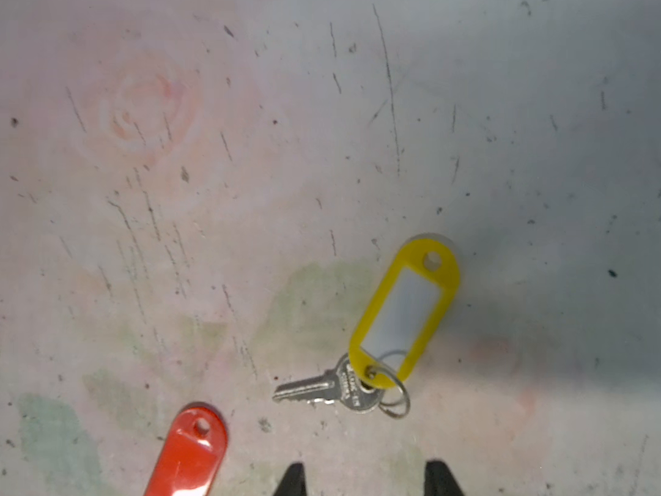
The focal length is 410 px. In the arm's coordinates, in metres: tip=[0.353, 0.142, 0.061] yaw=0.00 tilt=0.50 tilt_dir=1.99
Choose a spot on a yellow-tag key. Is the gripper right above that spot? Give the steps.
Yellow-tag key: at (330, 390)
Where the gripper would land: (386, 405)
Error right in the image ≈ -0.019 m
Error up in the image ≈ 0.003 m
Image right, in the arm's axes = (cos(yaw), sin(yaw)) = (cos(0.00), sin(0.00)) = (1.000, 0.000)
Image up, in the arm's axes = (-sin(yaw), cos(yaw)) = (0.000, 1.000)
Move = error right × image right + error up × image up = -0.019 × (1.000, 0.000) + 0.003 × (0.000, 1.000) = (-0.019, 0.003) m
New position = tip + move = (0.353, 0.142) + (-0.019, 0.003) = (0.334, 0.145) m
Distance to move = √((-0.019)² + 0.003²) = 0.019 m
Lined up (within 0.02 m)? 0.019 < 0.02, so yes
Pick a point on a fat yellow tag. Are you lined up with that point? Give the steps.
Fat yellow tag: at (405, 309)
Where the gripper would land: (386, 405)
Error right in the image ≈ 0.006 m
Error up in the image ≈ 0.030 m
Image right, in the arm's axes = (cos(yaw), sin(yaw)) = (cos(0.00), sin(0.00)) = (1.000, 0.000)
Image up, in the arm's axes = (-sin(yaw), cos(yaw)) = (0.000, 1.000)
Move = error right × image right + error up × image up = 0.006 × (1.000, 0.000) + 0.030 × (0.000, 1.000) = (0.006, 0.030) m
New position = tip + move = (0.353, 0.142) + (0.006, 0.030) = (0.359, 0.172) m
Distance to move = √(0.006² + 0.030²) = 0.031 m
Lined up (within 0.02 m)? 0.031 ≥ 0.02, so no
